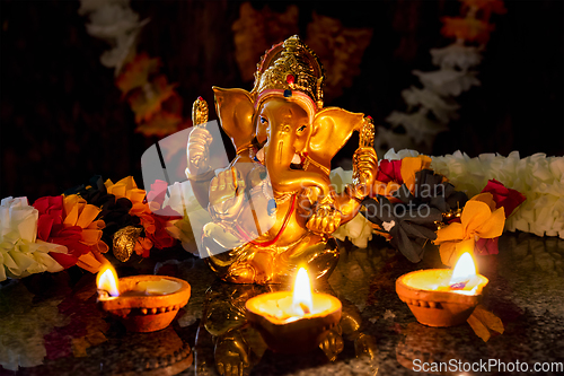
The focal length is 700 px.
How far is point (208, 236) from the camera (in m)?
0.544
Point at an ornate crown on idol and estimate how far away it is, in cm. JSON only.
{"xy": [290, 70], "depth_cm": 53.7}
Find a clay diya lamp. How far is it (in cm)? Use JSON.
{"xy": [293, 316], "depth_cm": 42.9}
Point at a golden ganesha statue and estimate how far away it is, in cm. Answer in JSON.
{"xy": [276, 172], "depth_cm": 53.0}
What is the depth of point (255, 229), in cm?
53.8
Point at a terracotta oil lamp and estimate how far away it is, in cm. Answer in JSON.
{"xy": [141, 299], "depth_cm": 44.1}
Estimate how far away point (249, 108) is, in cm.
56.2
